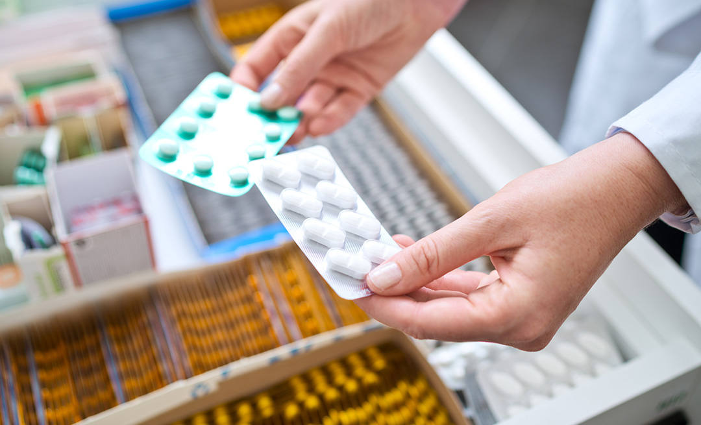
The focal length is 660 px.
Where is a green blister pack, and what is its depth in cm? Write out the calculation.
Location: (219, 137)
Endpoints: (143, 159), (298, 111)
Apparent size = sqrt((298 - 143)**2 + (159 - 111)**2) = 162 px
Physical size ~ 8.1 cm
Depth = focal length * physical size / apparent size = 660 * 8.1 / 162 = 33.0 cm
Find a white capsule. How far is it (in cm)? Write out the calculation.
Location: (348, 263)
Endpoints: (326, 254), (369, 270)
Apparent size = sqrt((369 - 326)**2 + (270 - 254)**2) = 46 px
Physical size ~ 1.9 cm
Depth = focal length * physical size / apparent size = 660 * 1.9 / 46 = 27.3 cm
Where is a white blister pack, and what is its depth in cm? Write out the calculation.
Location: (325, 217)
Endpoints: (278, 156), (371, 293)
Apparent size = sqrt((371 - 278)**2 + (293 - 156)**2) = 166 px
Physical size ~ 7.3 cm
Depth = focal length * physical size / apparent size = 660 * 7.3 / 166 = 29.0 cm
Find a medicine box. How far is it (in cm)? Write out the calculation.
Location: (100, 217)
Endpoints: (86, 158), (114, 276)
Apparent size = sqrt((114 - 86)**2 + (276 - 158)**2) = 121 px
Physical size ~ 7.7 cm
Depth = focal length * physical size / apparent size = 660 * 7.7 / 121 = 42.0 cm
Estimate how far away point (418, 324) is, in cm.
25.3
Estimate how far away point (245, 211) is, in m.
0.470
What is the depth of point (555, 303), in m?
0.252
